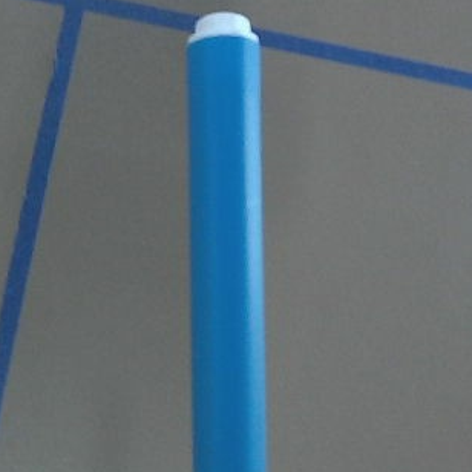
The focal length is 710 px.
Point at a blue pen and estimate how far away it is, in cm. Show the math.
Position in the image: (227, 262)
Edge pixels: (192, 276), (262, 275)
Size in pixels = √((262 − 192)² + (276 − 275)²) = 70 px
Actual size ≈ 1.4 cm
Distance from the camera = focal length × actual size ÷ size in pixels = 710 × 1.4 ÷ 70 = 14.2 cm
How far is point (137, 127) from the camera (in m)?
0.37
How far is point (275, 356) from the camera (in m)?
0.37
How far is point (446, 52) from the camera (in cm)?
41.0
